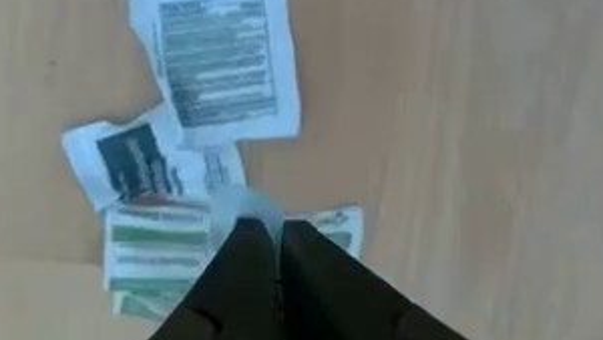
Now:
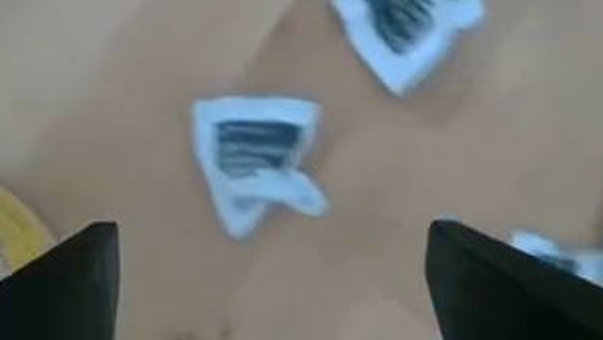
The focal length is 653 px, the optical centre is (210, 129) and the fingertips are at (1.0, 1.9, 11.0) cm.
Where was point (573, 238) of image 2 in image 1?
[129, 105]
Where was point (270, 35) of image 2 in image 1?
out of view
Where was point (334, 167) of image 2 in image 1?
out of view
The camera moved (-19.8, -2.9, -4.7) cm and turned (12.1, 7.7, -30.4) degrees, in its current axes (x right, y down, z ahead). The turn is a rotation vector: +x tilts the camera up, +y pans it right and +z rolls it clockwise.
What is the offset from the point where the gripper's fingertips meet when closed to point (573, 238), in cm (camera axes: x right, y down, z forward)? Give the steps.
In image 1: (129, 105)
Lens distortion: small
Corrected for the turn = (129, 105) rotated by (-12.1, -7.7, 30.4) degrees = (29, 176)
Shift in x = 29 - 573 = -544 px
Pixels from centre = 29 - 210 = -181 px
Depth = (focal length * move right - pixels from centre * move ahead) / shift = (653 * (-19.8) - (-181) * (-4.7)) / (-544) = (-12929.4 - 850.7) / (-544) = -13780.1 / (-544) = 25.3 cm
Right of the camera ≈ 14.2 cm
Down from the camera ≈ 4.3 cm
Offset = (right, down, depth) - fingertips = (14.2, 4.3, 25.3) - (1.0, 1.9, 11.0) = (13.2, 2.4, 14.3) cm
Between the fingers? no
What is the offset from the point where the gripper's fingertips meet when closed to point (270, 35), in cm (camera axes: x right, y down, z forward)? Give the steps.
In image 1: out of view, so can't triangulate
Depth by eye ≈ 24.9 cm
Right of the camera = (x - centre x) * depth / focal length = (270 - 210) * 24.9 / 653 = 2.3 cm
Down from the camera = (y - centre y) * depth / focal length = (35 - 129) * 24.9 / 653 = -3.6 cm
Offset = (right, down, depth) - fingertips = (2.3, -3.6, 24.9) - (1.0, 1.9, 11.0) = (1.3, -5.5, 13.9) cm
Between the fingers? no
